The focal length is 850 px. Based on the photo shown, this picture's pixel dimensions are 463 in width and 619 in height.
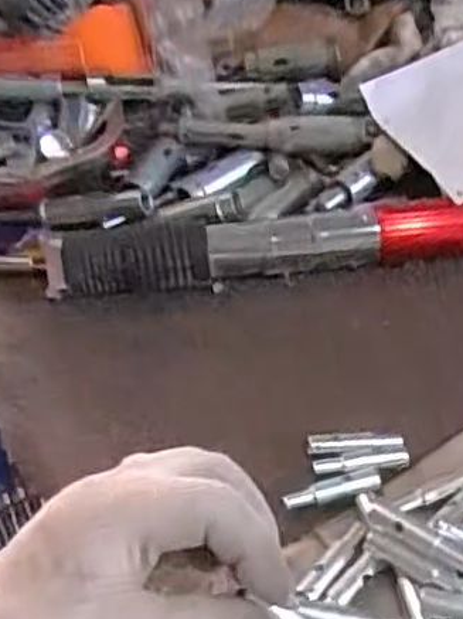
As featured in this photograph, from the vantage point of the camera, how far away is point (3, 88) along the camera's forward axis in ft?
2.063

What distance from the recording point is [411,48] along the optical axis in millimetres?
657

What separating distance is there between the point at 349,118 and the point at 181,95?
0.125 metres

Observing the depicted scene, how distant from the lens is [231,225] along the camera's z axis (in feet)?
1.883

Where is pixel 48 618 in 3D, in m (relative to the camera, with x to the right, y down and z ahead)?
(-0.063, 0.107, 0.290)

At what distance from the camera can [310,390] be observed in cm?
59.7

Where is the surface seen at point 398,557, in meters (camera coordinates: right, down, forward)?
(0.077, 0.114, 0.377)

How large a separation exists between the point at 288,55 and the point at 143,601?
46.4 cm

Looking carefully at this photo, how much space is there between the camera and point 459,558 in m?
0.369

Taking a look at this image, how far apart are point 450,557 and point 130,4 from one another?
0.424 m

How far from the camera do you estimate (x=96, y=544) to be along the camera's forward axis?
299 millimetres

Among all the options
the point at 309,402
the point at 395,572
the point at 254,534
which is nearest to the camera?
the point at 254,534

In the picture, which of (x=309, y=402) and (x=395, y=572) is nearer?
(x=395, y=572)

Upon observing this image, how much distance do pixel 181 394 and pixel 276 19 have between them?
27.4 centimetres

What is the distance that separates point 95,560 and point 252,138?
37.7 centimetres

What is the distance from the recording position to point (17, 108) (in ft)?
2.081

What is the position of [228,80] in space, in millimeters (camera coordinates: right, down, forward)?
(0, -169, 661)

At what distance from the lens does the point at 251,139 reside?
0.607 meters

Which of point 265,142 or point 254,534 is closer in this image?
point 254,534

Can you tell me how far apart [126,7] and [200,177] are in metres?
0.119

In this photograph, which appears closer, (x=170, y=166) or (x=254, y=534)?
(x=254, y=534)

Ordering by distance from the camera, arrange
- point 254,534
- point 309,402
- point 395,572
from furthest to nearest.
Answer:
point 309,402, point 395,572, point 254,534

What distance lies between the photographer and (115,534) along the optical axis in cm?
30.0
